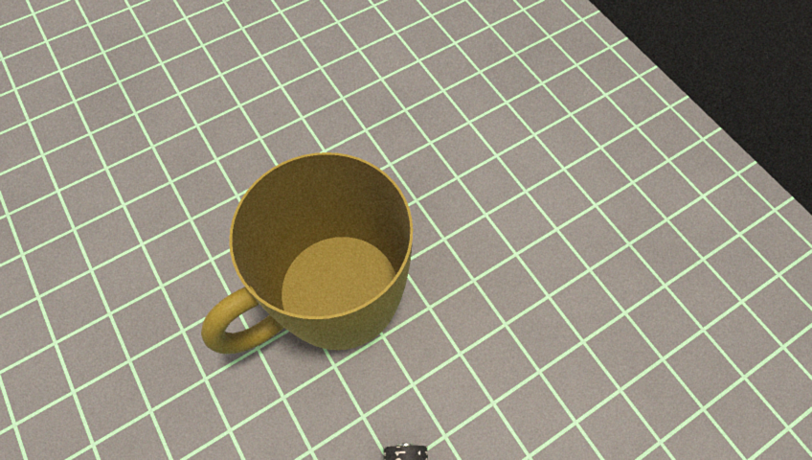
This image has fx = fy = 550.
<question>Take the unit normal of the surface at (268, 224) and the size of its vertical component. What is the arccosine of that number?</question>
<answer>87°.</answer>
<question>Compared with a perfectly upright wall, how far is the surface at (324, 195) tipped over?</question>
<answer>3°.</answer>
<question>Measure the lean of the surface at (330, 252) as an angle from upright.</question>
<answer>90°.</answer>
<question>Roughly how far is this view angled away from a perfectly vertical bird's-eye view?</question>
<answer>25°.</answer>
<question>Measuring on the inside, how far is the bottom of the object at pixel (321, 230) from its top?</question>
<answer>7.9 cm.</answer>
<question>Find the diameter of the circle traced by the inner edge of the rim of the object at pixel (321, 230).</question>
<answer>7.5 cm.</answer>
